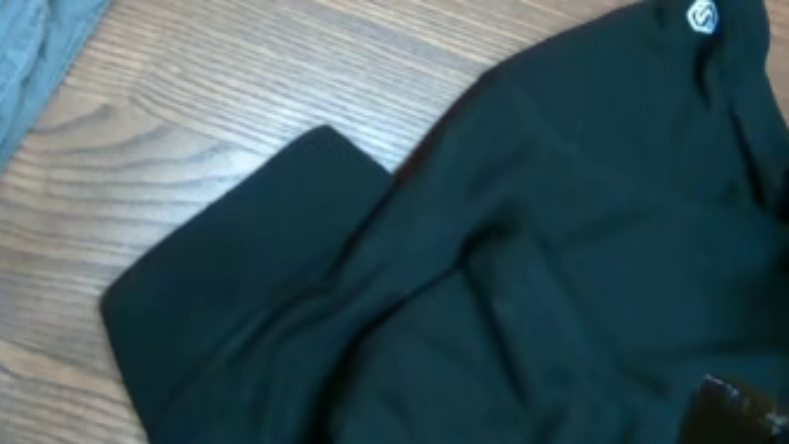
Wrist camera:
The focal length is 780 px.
<question>What is the fingertip distance to the dark fabric @ x=420, y=349, in cm?</question>
<answer>30.6 cm.</answer>
